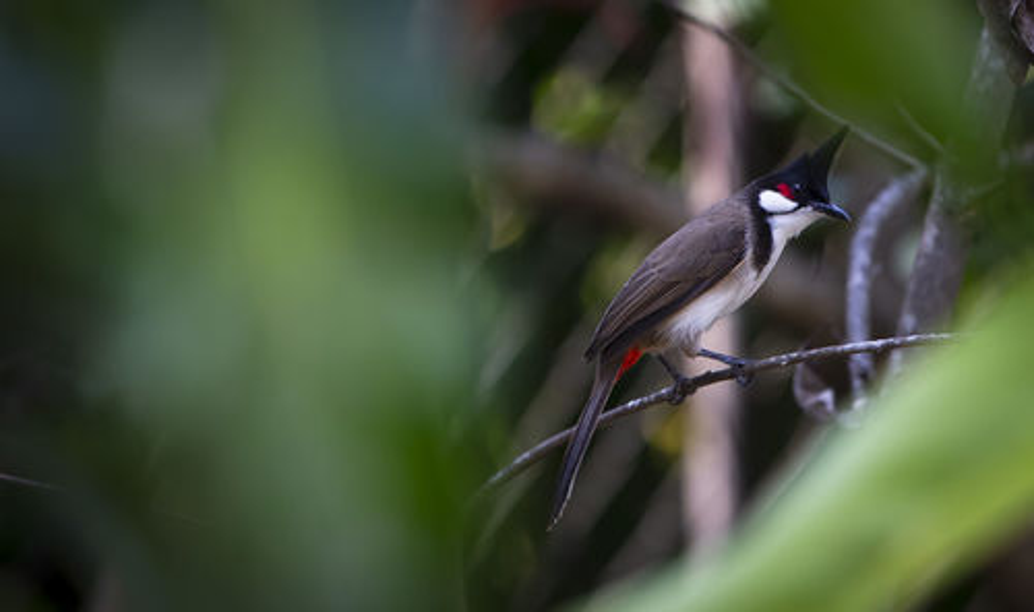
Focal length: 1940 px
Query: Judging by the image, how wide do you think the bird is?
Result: Approx. 0.062m.
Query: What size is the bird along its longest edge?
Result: Approx. 0.213m.
